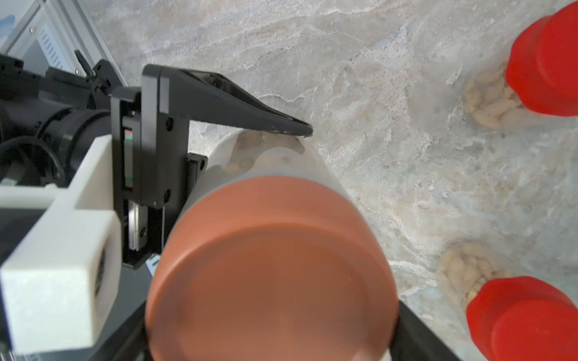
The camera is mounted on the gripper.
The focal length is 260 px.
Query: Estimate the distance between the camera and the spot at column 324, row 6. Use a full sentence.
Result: Relative to the camera, the spot at column 324, row 6 sits at a depth of 33.8 cm.
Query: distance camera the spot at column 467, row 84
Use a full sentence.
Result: The depth of the spot at column 467, row 84 is 29.8 cm.
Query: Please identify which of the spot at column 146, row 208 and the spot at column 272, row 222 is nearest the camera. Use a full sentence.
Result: Checking the spot at column 146, row 208 against the spot at column 272, row 222, the one with less depth is the spot at column 272, row 222.
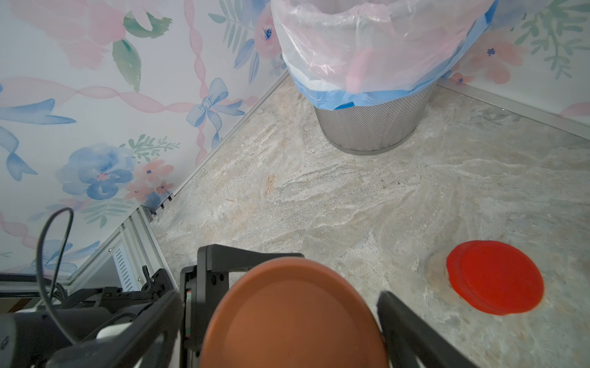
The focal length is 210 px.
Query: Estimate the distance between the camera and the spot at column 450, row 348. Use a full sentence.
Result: Relative to the camera, the spot at column 450, row 348 sits at a depth of 6.1 cm.
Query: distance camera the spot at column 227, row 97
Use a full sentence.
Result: The depth of the spot at column 227, row 97 is 60.6 cm.
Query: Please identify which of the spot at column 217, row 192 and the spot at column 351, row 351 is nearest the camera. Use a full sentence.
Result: Checking the spot at column 217, row 192 against the spot at column 351, row 351, the one with less depth is the spot at column 351, row 351.
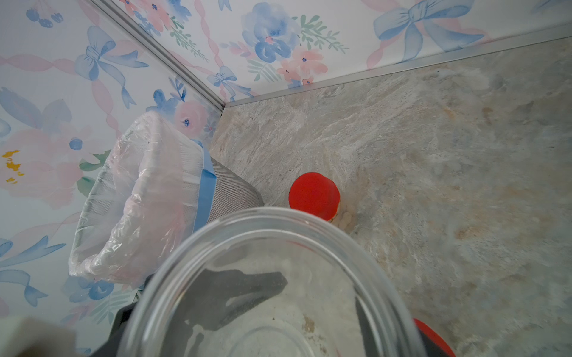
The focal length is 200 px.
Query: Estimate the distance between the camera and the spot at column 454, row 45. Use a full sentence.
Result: Relative to the camera, the spot at column 454, row 45 sits at a depth of 37.4 cm.
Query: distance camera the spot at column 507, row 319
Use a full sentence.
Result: The depth of the spot at column 507, row 319 is 22.5 cm.
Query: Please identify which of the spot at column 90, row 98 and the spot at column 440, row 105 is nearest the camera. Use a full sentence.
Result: Checking the spot at column 90, row 98 against the spot at column 440, row 105, the one with less depth is the spot at column 440, row 105.
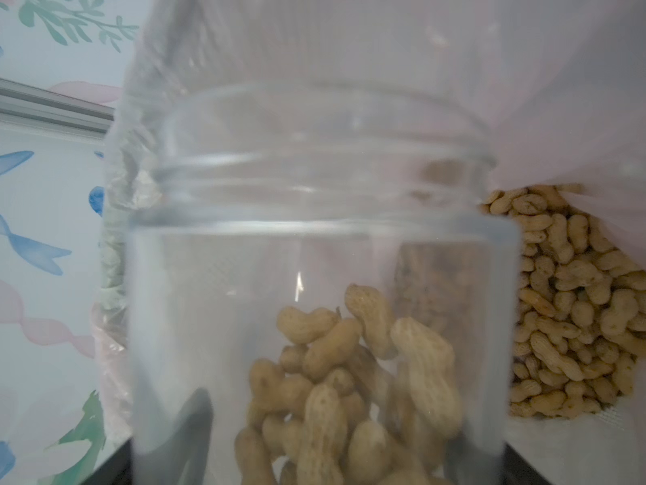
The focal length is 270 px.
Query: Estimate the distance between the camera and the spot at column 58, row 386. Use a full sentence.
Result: Relative to the camera, the spot at column 58, row 386 sits at a depth of 26.8 cm.
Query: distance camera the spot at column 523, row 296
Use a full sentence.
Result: The depth of the spot at column 523, row 296 is 24.8 cm.
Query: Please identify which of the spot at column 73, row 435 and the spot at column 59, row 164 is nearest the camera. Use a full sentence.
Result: Checking the spot at column 73, row 435 against the spot at column 59, row 164, the one with less depth is the spot at column 73, row 435.
